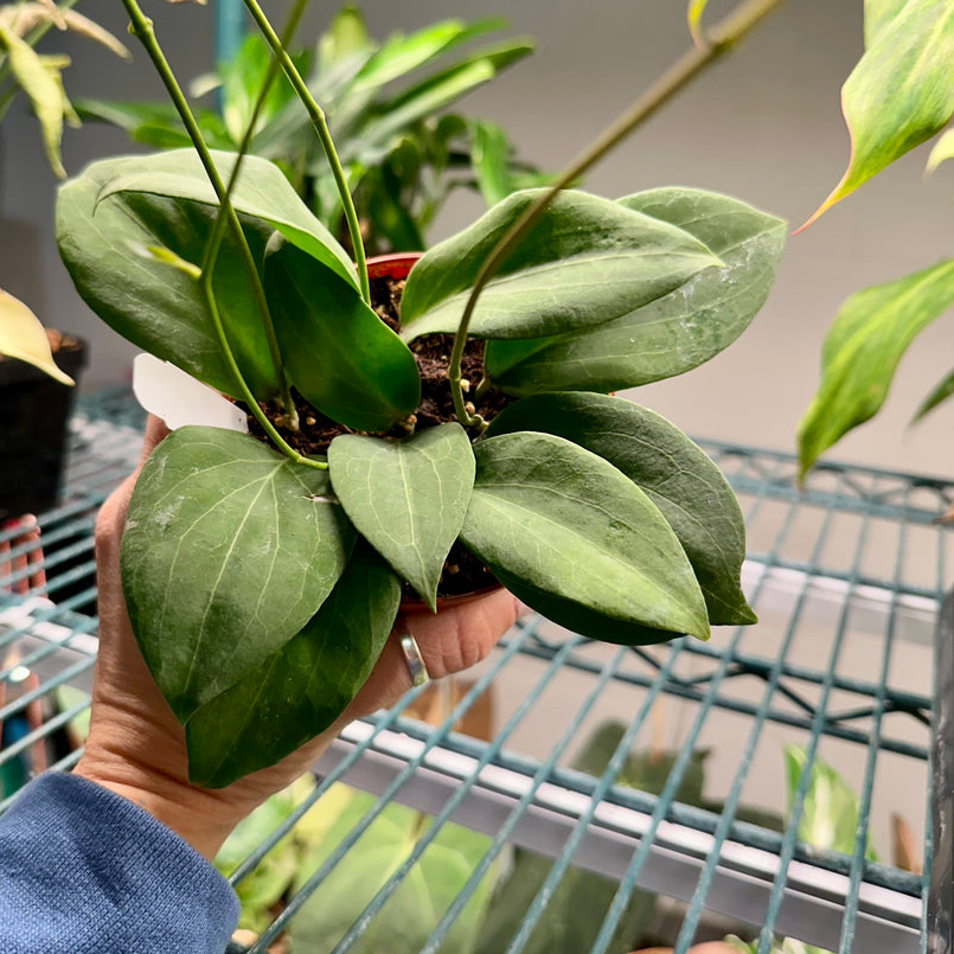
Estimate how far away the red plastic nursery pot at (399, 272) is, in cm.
41.8
